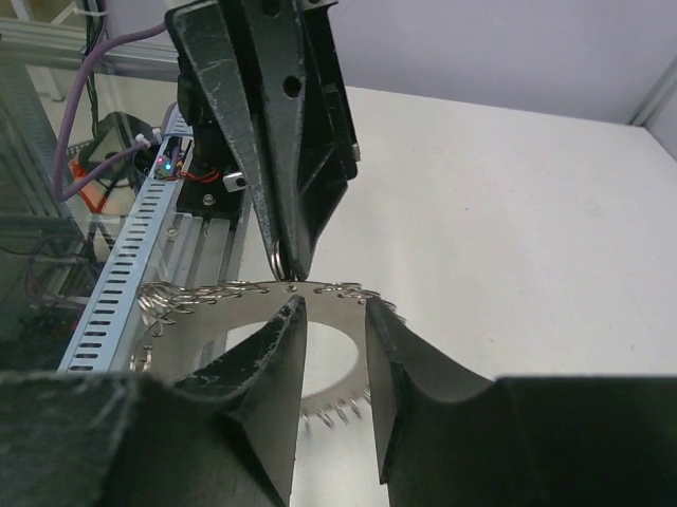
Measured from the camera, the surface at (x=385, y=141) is 61.0 centimeters away.
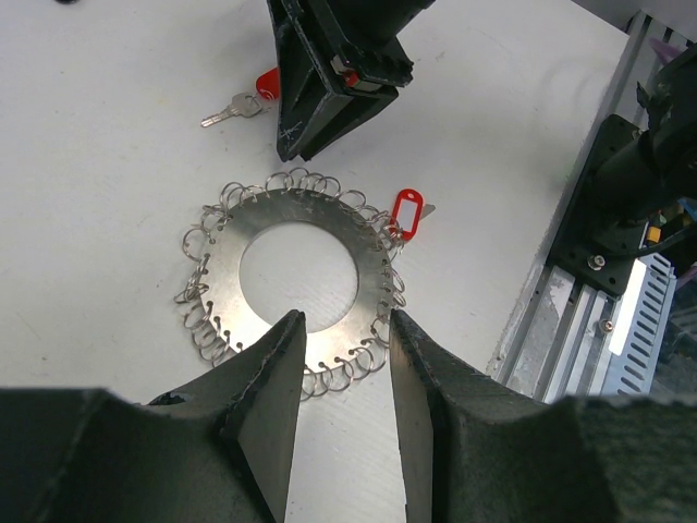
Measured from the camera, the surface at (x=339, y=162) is 35.6 centimeters away.
